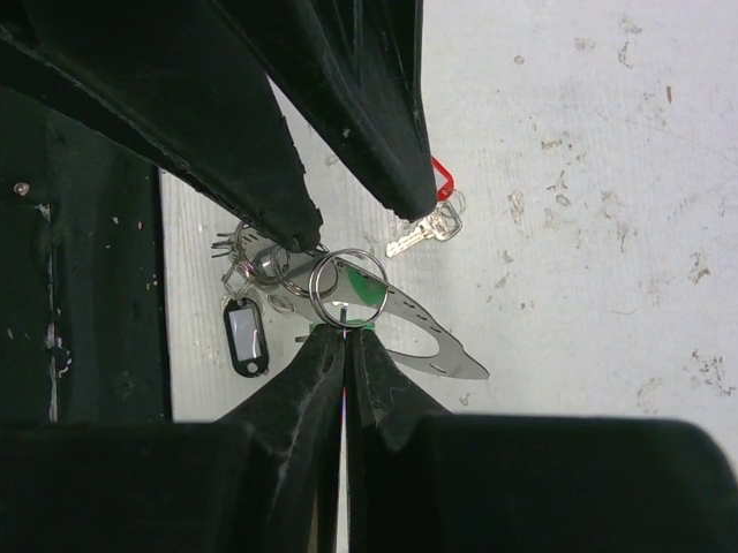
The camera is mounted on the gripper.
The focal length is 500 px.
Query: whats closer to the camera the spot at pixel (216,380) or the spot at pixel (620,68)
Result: spot at pixel (216,380)
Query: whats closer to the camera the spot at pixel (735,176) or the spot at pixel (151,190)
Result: spot at pixel (151,190)
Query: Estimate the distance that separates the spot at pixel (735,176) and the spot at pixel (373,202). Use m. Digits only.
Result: 0.255
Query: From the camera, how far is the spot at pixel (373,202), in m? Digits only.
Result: 0.320
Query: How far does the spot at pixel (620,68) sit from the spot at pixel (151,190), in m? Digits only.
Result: 0.325
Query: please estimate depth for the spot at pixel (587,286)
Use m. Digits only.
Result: 0.332
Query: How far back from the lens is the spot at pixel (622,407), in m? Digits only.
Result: 0.328
